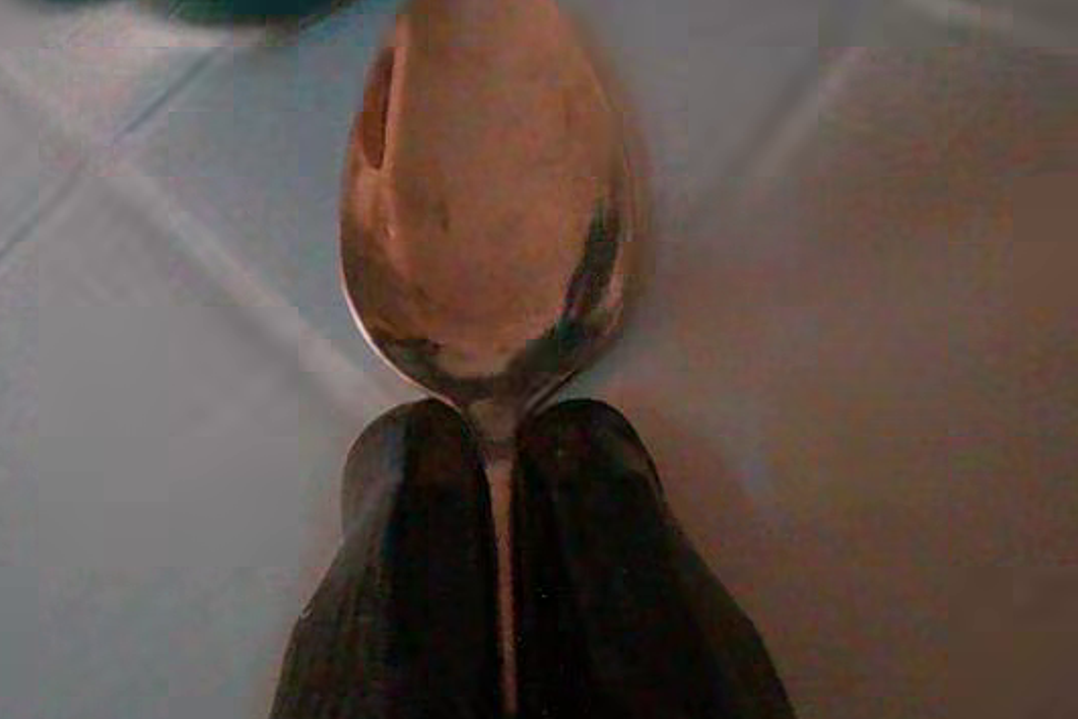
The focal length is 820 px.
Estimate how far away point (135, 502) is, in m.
0.12
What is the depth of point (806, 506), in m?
0.09
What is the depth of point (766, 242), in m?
0.11
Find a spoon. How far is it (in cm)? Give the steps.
Position in the image: (490, 220)
Edges: (360, 326), (595, 354)
Size in the image = √((595 - 360)² + (354 - 326)²) = 237 px
True size ≈ 3.5 cm
Depth = focal length × true size / size in the image = 820 × 3.5 / 237 = 12.1 cm
